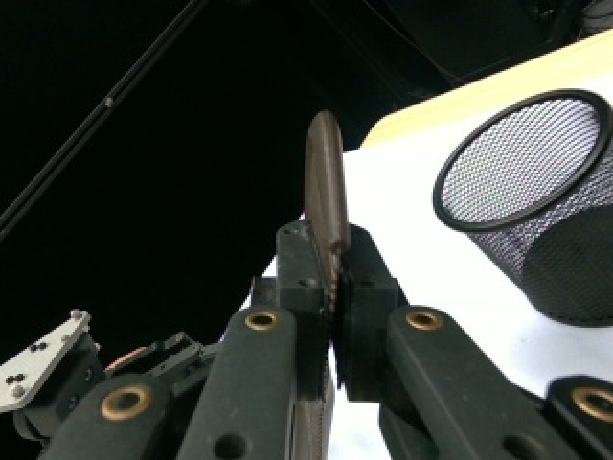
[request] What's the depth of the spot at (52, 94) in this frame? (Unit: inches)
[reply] 41.2 in
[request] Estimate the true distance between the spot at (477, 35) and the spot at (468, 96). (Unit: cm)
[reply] 117.6 cm
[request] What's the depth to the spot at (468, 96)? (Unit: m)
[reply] 0.527 m
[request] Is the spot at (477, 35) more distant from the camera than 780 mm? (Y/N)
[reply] Y
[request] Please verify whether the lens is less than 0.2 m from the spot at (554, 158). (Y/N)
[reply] N
